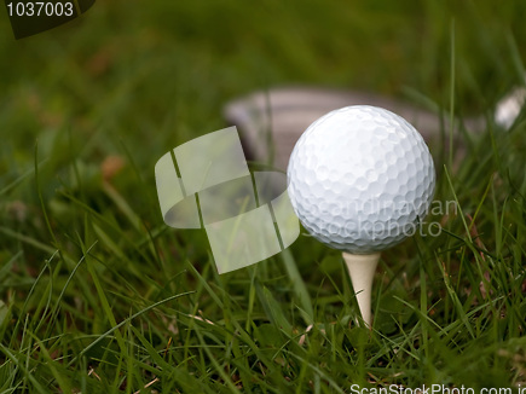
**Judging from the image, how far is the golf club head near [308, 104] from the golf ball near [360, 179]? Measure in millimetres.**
Approx. 182 millimeters

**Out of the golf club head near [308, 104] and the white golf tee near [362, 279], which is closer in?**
The white golf tee

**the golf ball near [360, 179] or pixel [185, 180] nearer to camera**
The golf ball near [360, 179]

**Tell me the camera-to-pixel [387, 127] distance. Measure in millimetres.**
Approx. 276 millimeters

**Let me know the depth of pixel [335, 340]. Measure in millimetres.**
Approx. 273 millimeters

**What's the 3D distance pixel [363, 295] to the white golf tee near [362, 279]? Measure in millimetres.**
Approx. 5 millimeters

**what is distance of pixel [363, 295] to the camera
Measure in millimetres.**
Approx. 285 millimeters

